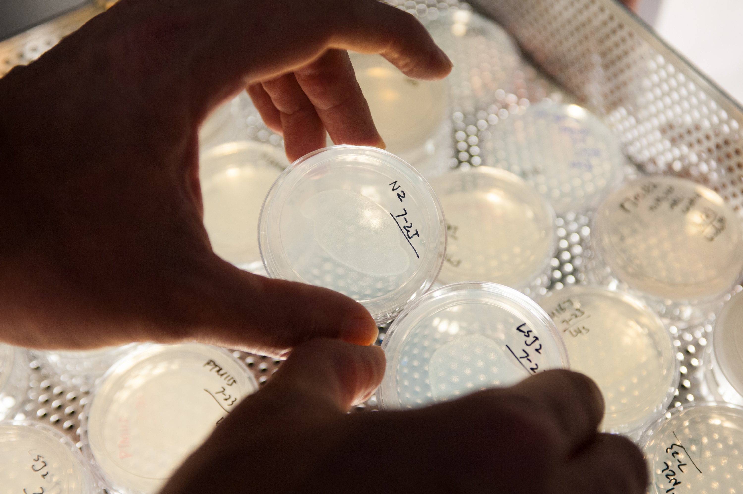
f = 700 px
> how long is the petri dish at (466,344)
Roughly is fine. Reply in plain English.
close to 5cm
> depth from camera for the petri dish at (466,344)
Roughly is fine. Reply in plain English.
About 22cm from the camera.
